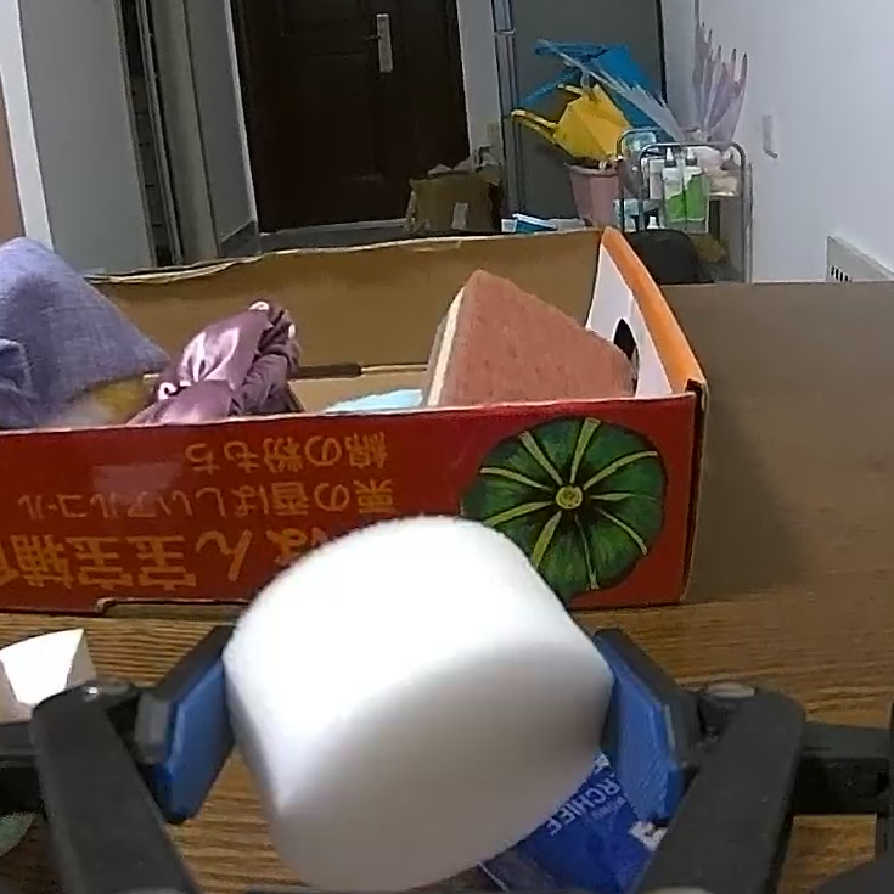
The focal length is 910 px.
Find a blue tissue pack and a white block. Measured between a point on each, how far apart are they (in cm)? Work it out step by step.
Blue tissue pack: pixel (596, 843), depth ~ 14.7 cm
White block: pixel (414, 690), depth ~ 10.5 cm
Difference across the image ~ 5.3 cm
Depth difference = 14.7 - 10.5 = 4.2 cm
Straight-line distance = sqrt(difference across the image**2 + depth difference**2) = sqrt(5.3**2 + 4.2**2) = 6.8 cm
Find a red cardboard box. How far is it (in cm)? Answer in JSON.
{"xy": [22, 519], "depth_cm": 27.1}
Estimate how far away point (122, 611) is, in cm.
28.9
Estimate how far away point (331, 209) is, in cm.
484.0
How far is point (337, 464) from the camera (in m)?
0.253
